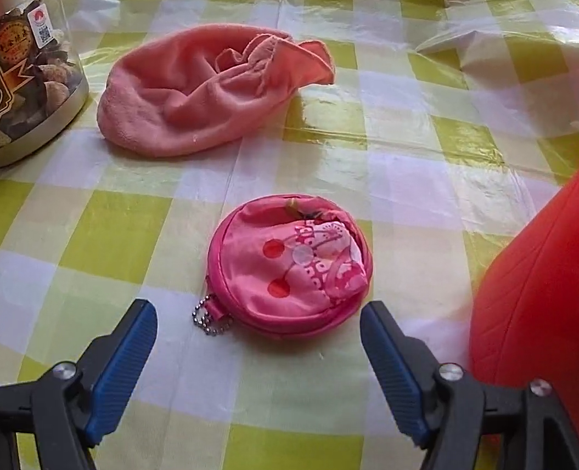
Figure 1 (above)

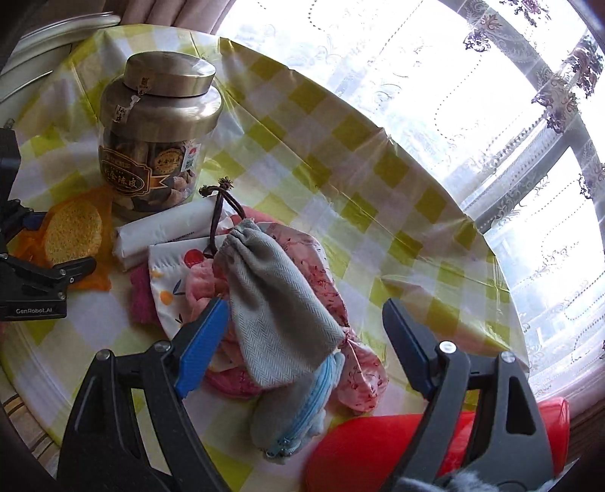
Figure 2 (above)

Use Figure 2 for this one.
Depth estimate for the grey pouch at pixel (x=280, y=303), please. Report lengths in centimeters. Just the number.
14.3
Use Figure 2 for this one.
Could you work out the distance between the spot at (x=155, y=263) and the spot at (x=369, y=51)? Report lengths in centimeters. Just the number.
50.2
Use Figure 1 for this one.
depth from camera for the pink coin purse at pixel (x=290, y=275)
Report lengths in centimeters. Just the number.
13.8
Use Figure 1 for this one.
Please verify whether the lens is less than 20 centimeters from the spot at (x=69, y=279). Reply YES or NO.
YES
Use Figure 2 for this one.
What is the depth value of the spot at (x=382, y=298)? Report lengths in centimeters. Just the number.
35.6
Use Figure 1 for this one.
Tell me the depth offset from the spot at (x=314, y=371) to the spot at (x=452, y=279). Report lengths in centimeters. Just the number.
2.6
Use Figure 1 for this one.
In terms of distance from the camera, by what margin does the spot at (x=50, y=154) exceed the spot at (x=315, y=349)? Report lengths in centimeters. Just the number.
5.7
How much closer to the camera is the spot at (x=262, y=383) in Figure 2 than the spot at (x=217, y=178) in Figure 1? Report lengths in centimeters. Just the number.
8.4
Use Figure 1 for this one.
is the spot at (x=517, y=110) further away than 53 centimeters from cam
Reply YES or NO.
NO
